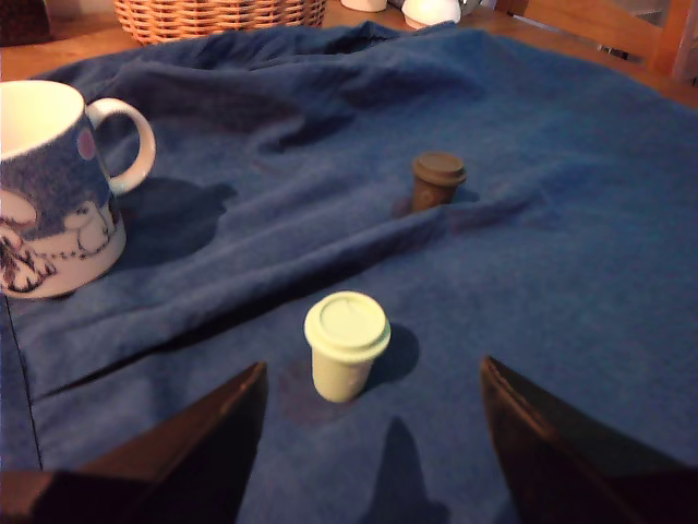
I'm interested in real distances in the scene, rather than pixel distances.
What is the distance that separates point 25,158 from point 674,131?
49.2 cm

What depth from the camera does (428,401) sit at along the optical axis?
0.748 feet

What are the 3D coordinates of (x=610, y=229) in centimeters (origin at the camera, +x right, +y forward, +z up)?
(18.1, 34.8, 2.6)

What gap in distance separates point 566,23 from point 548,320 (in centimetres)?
80.1

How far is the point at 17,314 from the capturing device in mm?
242

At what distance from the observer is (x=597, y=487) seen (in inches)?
2.90

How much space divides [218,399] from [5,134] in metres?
0.228

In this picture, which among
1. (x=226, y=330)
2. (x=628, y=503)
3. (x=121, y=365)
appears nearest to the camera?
(x=628, y=503)

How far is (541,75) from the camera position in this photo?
511mm

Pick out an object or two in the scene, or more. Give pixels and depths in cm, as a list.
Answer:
- pale green capsule (347, 344): 19.6 cm
- dark brown capsule (437, 180): 31.0 cm
- blue cloth (545, 273): 30.5 cm
- coffee cup (55, 186): 22.0 cm

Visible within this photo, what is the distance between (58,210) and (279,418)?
0.139m

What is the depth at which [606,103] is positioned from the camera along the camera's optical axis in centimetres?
48.6

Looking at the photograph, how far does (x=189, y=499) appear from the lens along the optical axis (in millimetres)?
85

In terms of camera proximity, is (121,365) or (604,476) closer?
(604,476)

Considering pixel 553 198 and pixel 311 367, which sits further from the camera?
pixel 553 198

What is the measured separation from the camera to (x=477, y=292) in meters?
0.286

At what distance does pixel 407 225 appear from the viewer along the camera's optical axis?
1.001 feet

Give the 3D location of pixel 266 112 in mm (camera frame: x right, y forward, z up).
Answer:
(-66, 379, 118)
